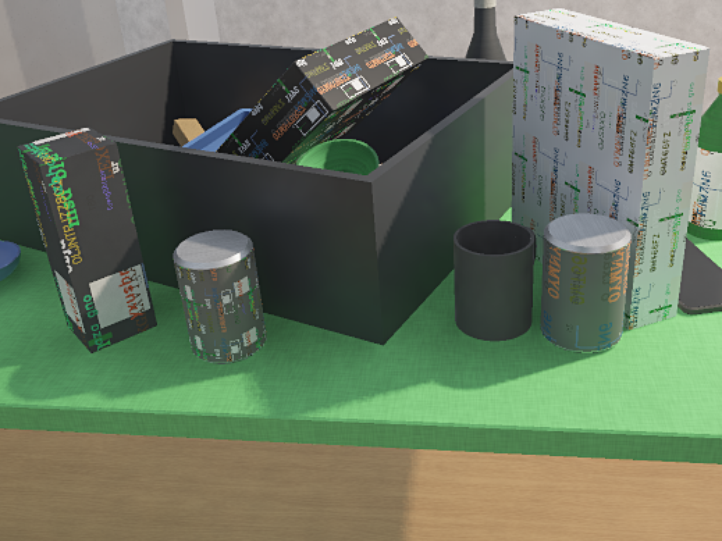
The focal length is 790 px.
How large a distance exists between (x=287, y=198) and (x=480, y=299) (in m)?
0.20

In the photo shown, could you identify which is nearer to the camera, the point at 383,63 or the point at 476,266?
the point at 476,266

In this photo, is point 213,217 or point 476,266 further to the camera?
point 213,217

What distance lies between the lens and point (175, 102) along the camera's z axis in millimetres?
1273

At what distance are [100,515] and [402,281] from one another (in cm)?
121.3

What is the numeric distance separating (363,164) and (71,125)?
47.8 centimetres

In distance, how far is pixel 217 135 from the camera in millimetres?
1048

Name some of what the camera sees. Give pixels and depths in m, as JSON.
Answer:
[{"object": "can", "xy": [584, 283], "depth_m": 0.686}, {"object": "mug", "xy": [494, 278], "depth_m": 0.720}, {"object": "box", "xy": [610, 141], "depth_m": 0.705}]

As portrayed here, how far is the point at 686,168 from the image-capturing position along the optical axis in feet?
2.26

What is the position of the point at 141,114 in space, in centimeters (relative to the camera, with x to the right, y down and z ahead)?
(-34.3, -24.3, 121.3)

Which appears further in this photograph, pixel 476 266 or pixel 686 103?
pixel 476 266

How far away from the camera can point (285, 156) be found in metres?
0.81

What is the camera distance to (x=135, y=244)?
0.77 metres

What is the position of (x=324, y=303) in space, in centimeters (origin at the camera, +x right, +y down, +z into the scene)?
(-3.6, 3.2, 77.5)

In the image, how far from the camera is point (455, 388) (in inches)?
27.37

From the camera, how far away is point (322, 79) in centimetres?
76.7

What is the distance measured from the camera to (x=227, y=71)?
1210 millimetres

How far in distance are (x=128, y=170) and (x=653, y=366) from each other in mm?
556
